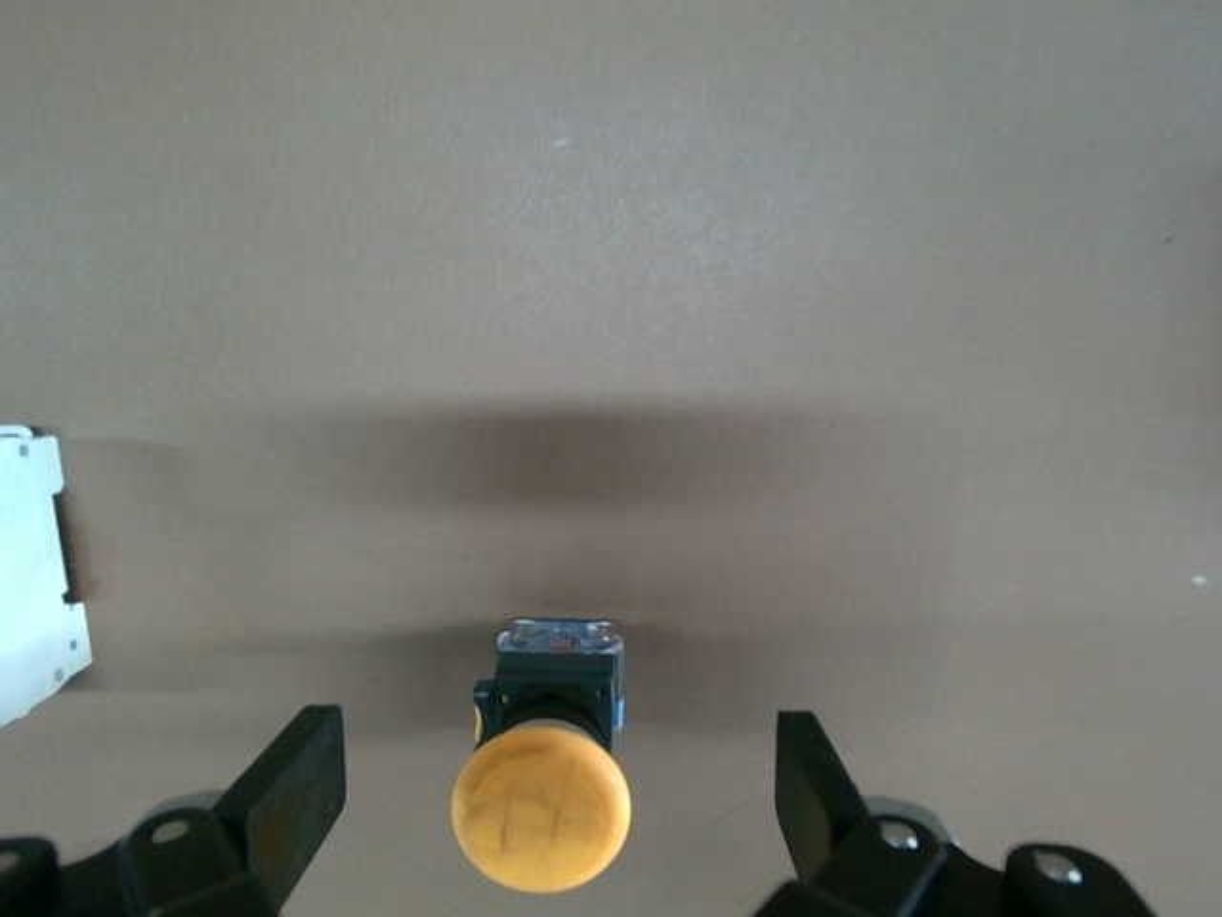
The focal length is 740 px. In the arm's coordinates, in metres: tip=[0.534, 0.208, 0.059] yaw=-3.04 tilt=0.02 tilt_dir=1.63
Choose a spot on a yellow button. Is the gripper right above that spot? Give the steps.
Yellow button: pixel (541, 812)
Going straight down, the gripper lands at: (567, 730)
Offset right in the picture: about -0.006 m
Offset up in the picture: about -0.015 m
Picture right, in the arm's axes = (cos(yaw), sin(yaw)) = (cos(-3.04), sin(-3.04)) = (-0.995, -0.101)
Picture up, in the arm's axes = (-sin(yaw), cos(yaw)) = (0.101, -0.995)
Move = offset right * picture right + offset up * picture up = -0.006 * (-0.995, -0.101) + (-0.015) * (0.101, -0.995) = (0.004, 0.016) m
Target = tip + move = (0.534, 0.208) + (0.004, 0.016) = (0.538, 0.224) m
Distance to move = sqrt(0.004^2 + 0.016^2) = 0.016 m
Lined up (within 0.02 m)? 0.016 < 0.02, so yes
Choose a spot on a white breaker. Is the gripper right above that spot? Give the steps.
White breaker: pixel (31, 575)
Going straight down, the gripper lands at: (567, 730)
Offset right in the picture: about -0.155 m
Offset up in the picture: about 0.023 m
Picture right, in the arm's axes = (cos(yaw), sin(yaw)) = (cos(-3.04), sin(-3.04)) = (-0.995, -0.101)
Picture up, in the arm's axes = (-sin(yaw), cos(yaw)) = (0.101, -0.995)
Move = offset right * picture right + offset up * picture up = -0.155 * (-0.995, -0.101) + 0.023 * (0.101, -0.995) = (0.157, -0.007) m
Target = tip + move = (0.534, 0.208) + (0.157, -0.007) = (0.691, 0.201) m
Distance to move = sqrt(0.157^2 + (-0.007)^2) = 0.157 m
Lined up (within 0.02 m)? 0.157 >= 0.02, so no
